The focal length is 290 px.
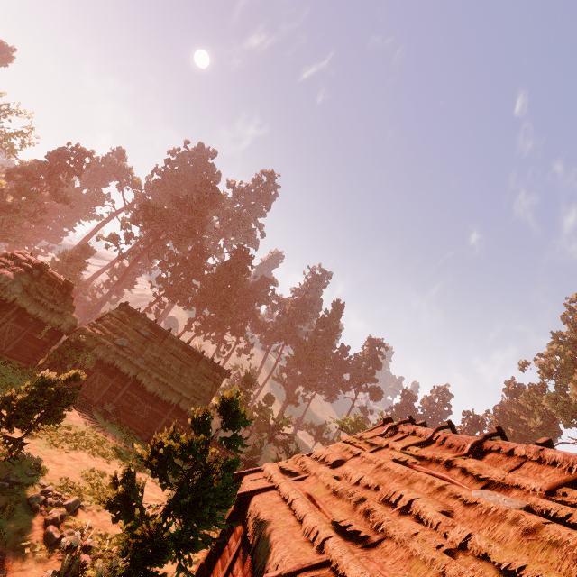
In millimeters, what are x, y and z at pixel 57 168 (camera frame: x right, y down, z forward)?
(-39727, -20677, 49562)

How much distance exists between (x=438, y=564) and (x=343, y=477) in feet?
14.1

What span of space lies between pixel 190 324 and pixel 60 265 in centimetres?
2202

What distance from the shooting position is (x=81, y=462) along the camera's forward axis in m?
13.7

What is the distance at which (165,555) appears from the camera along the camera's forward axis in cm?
553

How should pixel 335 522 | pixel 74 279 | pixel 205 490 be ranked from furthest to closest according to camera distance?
pixel 74 279 > pixel 205 490 > pixel 335 522

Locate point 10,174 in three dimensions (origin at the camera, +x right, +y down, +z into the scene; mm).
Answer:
(-42600, -17468, 44188)

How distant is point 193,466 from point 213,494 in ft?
4.19

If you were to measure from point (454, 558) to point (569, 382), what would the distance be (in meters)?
63.3

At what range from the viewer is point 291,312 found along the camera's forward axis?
221ft

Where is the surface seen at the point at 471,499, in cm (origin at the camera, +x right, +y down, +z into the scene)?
(335, 385, 527)

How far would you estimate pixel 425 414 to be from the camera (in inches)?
2630

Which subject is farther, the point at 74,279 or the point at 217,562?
the point at 74,279

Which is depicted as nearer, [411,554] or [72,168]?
[411,554]

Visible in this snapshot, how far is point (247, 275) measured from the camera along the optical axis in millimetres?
58719

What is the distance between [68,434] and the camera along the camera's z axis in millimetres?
15672

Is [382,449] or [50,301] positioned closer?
[382,449]

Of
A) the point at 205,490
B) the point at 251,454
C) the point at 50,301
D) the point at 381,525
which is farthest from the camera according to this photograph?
the point at 251,454

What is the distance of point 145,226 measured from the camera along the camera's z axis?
53.3 meters

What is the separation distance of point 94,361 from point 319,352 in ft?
168

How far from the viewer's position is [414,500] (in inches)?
222

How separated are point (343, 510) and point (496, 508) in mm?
2958

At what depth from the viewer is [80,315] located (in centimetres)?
6047
